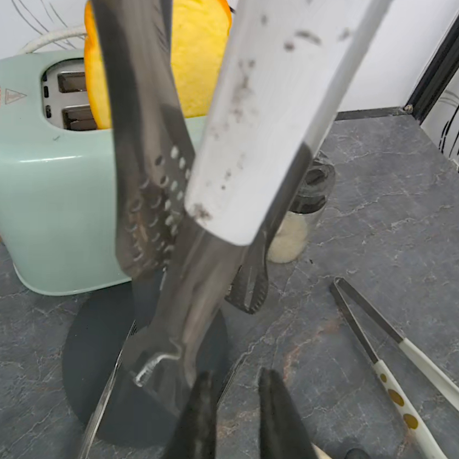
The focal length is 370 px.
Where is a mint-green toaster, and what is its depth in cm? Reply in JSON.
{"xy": [39, 163], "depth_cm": 23.1}
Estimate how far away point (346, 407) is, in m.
0.32
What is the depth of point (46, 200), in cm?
24.5
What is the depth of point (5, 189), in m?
0.23
